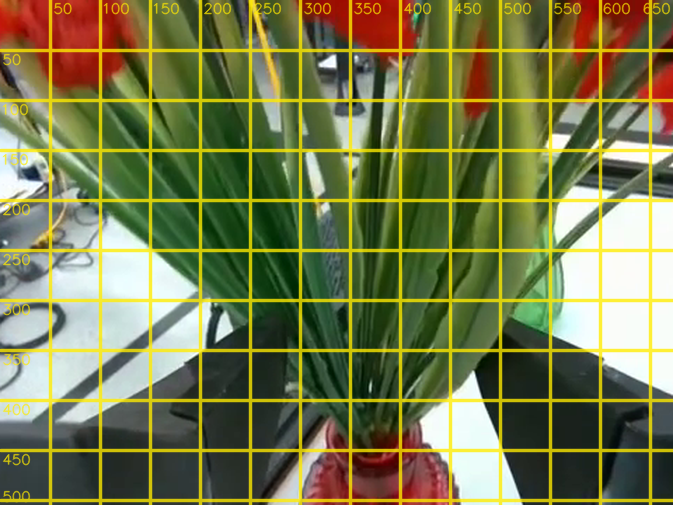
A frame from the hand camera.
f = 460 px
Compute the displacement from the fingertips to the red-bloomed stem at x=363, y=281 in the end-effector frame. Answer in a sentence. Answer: Head 1 cm to the left, 2 cm up and 1 cm back.
